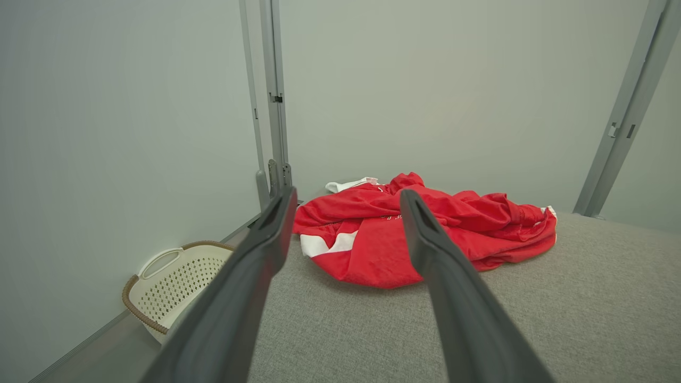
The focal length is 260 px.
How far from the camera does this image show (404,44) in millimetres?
622

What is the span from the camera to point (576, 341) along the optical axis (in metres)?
0.216

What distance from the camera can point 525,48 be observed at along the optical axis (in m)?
0.568

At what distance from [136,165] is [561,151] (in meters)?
0.980

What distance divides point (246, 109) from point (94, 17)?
373mm

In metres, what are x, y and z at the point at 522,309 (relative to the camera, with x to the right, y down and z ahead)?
(0.180, 0.127, 0.248)

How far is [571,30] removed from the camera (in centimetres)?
53.1

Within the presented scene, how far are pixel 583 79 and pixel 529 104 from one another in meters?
0.119

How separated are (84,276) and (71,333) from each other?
0.345ft

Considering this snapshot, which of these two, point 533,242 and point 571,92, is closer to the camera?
point 533,242

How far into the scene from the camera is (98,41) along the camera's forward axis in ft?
1.412

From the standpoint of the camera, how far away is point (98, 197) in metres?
0.449

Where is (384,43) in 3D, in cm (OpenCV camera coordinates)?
(10.8, -34.4, 63.0)

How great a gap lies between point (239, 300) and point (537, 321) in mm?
294

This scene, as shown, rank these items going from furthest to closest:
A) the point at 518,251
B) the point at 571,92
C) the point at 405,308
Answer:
the point at 571,92
the point at 518,251
the point at 405,308

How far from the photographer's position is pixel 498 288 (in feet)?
0.891

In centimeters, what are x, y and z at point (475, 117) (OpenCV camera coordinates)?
(34.4, -16.7, 65.4)

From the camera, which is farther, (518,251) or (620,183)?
(620,183)

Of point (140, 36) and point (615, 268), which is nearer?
point (615, 268)

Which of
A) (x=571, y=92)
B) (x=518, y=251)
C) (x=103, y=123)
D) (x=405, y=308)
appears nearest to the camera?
(x=405, y=308)

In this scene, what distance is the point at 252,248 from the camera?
7.8cm

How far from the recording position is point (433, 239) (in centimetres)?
8.3

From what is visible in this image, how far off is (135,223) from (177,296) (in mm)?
202
